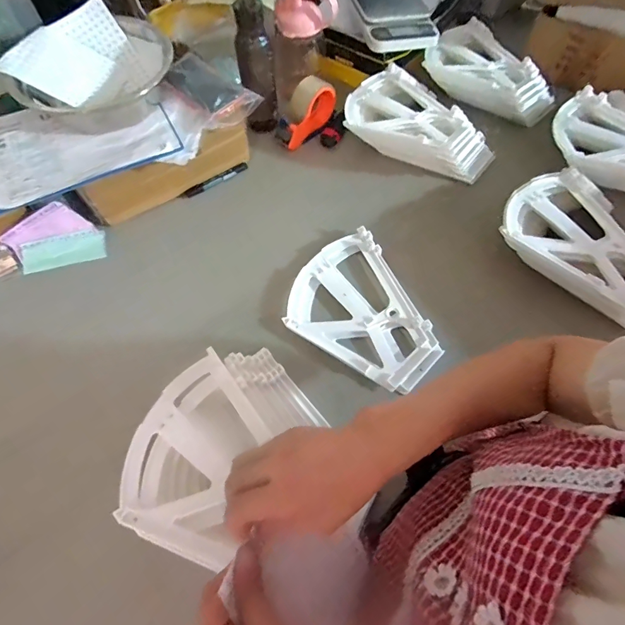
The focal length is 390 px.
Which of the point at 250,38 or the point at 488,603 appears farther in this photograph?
the point at 250,38

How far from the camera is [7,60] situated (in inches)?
24.38

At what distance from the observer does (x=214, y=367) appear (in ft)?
1.756

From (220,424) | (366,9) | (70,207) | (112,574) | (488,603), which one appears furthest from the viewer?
(366,9)

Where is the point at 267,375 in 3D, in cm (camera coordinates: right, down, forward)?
(-6.4, 8.9, 55.2)

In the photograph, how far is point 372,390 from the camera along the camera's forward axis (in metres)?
0.568

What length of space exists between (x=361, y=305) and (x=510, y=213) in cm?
29.3

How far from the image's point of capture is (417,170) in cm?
76.9

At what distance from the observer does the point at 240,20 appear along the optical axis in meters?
0.661

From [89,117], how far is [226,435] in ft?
1.743

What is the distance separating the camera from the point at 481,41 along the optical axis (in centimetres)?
90.0

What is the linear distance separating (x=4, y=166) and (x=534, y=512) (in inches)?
31.34

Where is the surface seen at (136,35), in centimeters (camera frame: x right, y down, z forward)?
(-31.1, -48.9, 68.8)

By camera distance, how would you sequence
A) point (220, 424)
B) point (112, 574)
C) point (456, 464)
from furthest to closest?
point (112, 574), point (220, 424), point (456, 464)

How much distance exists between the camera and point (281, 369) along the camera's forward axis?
0.576 meters

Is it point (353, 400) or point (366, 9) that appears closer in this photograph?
point (353, 400)

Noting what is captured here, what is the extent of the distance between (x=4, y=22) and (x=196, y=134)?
15.26 inches

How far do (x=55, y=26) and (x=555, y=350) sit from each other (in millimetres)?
888

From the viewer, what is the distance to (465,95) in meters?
0.832

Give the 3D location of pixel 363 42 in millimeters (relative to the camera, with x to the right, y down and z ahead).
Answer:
(108, -564, 814)

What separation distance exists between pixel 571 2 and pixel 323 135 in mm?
567

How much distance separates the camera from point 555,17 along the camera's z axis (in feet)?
2.757

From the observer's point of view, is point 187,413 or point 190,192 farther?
point 190,192
